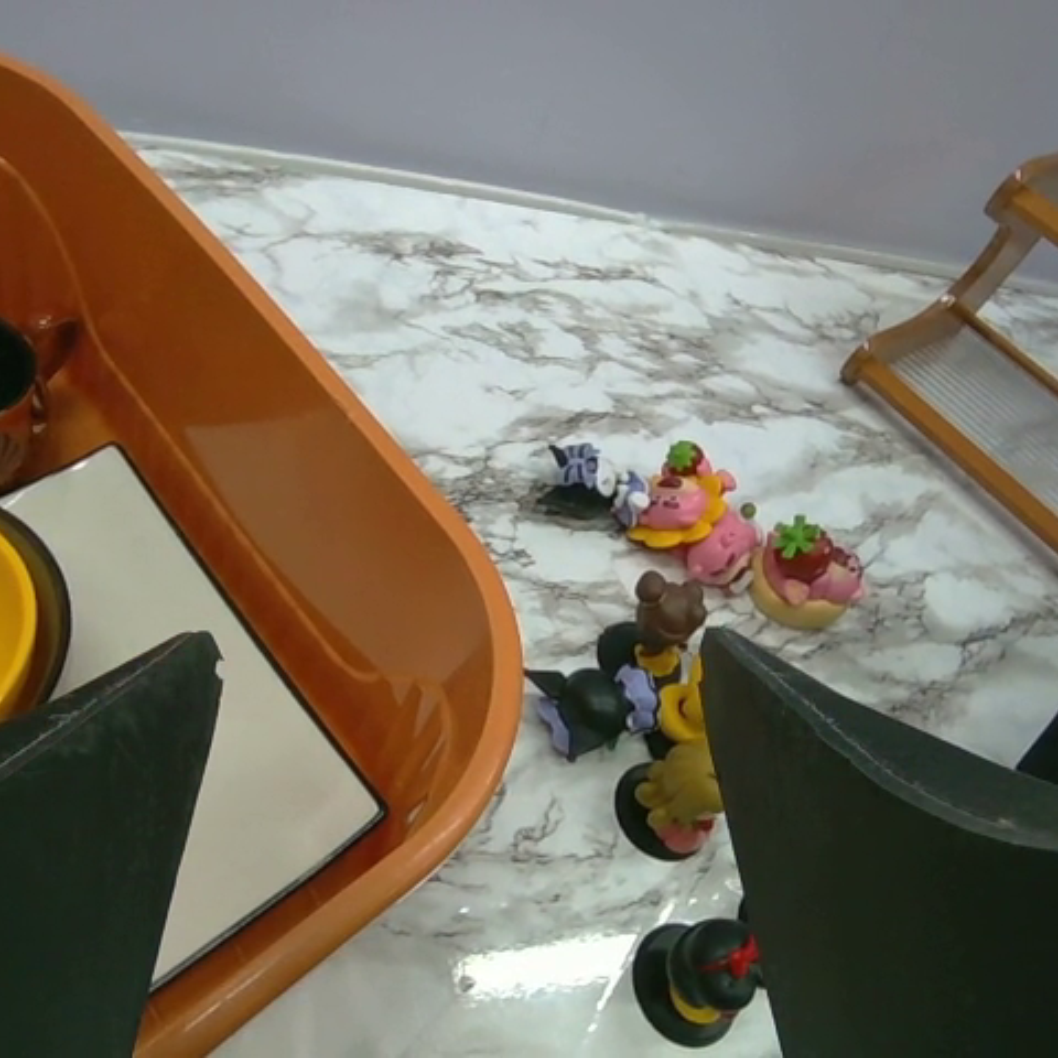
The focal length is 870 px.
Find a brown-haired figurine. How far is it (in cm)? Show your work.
Location: (668, 803)
Edge pixels: (655, 761), (688, 857)
Apparent span = sqrt((688 - 655)**2 + (857 - 761)**2) = 102 px
Actual span ~ 4.7 cm
Distance = focal length * actual span / apparent span = 870 * 4.7 / 102 = 40.1 cm
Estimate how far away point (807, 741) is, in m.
0.097
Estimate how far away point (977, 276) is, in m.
0.662
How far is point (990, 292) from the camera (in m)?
0.707
